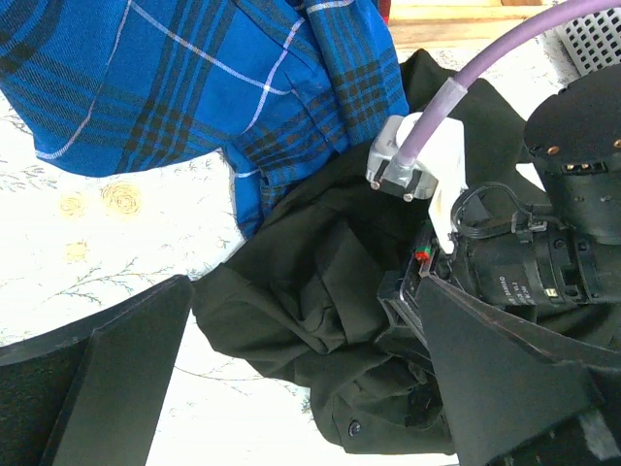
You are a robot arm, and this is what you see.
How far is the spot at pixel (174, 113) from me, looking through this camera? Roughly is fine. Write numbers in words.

twenty-five centimetres

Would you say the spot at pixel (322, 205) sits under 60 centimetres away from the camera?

yes

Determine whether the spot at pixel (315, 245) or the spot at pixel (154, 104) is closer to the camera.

the spot at pixel (154, 104)

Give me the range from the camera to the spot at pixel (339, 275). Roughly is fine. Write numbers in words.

twenty-seven centimetres

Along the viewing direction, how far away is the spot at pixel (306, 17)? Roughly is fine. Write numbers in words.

twenty-six centimetres

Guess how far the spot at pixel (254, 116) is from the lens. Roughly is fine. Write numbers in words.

twenty-seven centimetres

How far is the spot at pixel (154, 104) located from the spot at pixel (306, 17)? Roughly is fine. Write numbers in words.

twelve centimetres

